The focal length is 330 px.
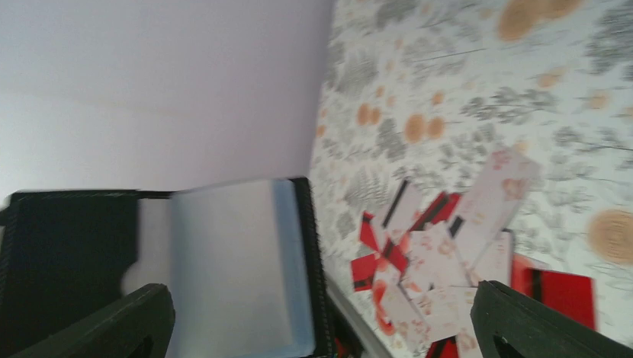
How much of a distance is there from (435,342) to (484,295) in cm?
35.2

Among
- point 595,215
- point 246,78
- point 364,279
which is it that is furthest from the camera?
point 246,78

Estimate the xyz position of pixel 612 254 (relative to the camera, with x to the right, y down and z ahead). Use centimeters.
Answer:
(21.9, 5.6, 23.8)

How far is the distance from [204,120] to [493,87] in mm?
582

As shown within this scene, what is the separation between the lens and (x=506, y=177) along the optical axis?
317 millimetres

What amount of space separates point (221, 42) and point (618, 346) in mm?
759

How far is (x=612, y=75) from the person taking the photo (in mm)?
245

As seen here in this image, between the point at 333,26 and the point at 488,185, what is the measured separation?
53.2 centimetres

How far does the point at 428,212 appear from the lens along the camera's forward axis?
41.2 centimetres

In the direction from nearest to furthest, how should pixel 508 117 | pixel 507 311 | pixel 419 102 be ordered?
pixel 507 311, pixel 508 117, pixel 419 102

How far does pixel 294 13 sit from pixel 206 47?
0.692 ft

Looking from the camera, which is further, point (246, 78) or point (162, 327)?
point (246, 78)

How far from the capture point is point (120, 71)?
0.644 m

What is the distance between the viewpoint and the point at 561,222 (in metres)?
0.270

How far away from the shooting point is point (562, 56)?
27.9 cm

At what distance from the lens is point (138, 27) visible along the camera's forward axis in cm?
63.5

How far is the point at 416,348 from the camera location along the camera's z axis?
415mm

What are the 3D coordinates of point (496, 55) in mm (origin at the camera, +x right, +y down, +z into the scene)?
(188, -129, 340)

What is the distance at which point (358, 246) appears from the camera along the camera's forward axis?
568mm

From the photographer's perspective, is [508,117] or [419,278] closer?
[508,117]

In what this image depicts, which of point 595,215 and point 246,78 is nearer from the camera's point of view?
point 595,215

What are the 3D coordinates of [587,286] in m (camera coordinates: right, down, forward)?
(0.212, 0.084, 0.250)

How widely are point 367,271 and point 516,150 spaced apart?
30.7 cm
